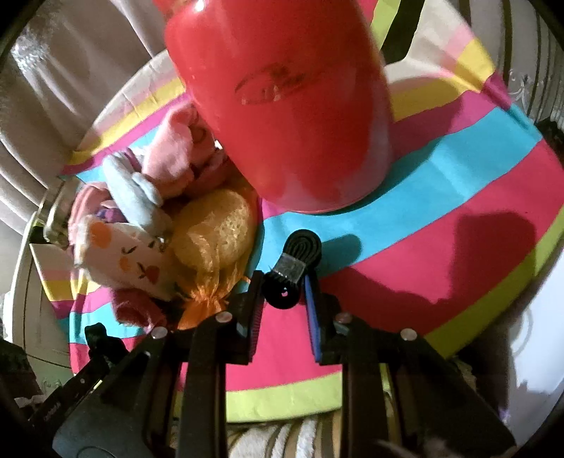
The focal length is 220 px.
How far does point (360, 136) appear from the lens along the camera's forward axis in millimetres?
97

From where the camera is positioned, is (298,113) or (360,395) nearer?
(360,395)

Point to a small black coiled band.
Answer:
(294, 268)

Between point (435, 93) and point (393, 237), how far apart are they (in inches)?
7.26

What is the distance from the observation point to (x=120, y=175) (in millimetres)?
148

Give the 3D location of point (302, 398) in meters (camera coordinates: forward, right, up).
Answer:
(0.099, 0.011, -0.109)

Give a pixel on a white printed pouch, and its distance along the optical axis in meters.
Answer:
[130,257], 0.130 meters

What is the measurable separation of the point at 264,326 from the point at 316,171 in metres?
0.102

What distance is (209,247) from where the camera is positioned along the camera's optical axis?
14.9 centimetres

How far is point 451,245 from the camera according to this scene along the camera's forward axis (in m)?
0.106

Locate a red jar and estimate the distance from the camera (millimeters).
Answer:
(293, 106), 77 millimeters

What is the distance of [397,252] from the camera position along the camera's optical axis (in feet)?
0.398

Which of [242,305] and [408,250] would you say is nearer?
[242,305]

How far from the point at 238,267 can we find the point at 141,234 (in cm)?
8.3

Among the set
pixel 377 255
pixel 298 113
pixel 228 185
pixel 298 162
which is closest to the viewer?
pixel 298 113

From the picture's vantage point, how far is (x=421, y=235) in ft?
0.390

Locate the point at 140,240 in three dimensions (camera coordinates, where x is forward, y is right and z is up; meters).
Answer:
(0.141, -0.111, -0.016)

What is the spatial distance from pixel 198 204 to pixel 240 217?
44 mm

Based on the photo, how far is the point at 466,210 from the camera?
110 mm

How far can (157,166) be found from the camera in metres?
0.150
